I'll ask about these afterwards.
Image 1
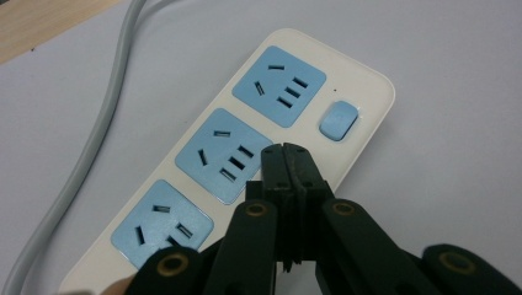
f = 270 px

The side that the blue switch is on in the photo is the right.
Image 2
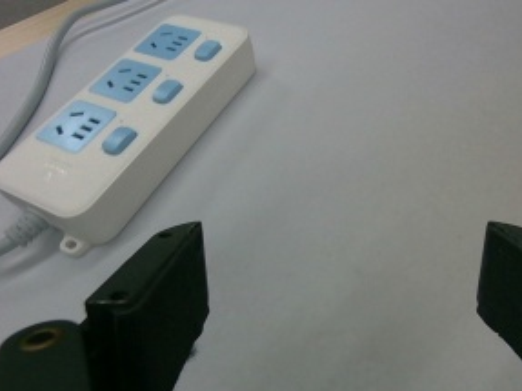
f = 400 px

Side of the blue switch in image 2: left.
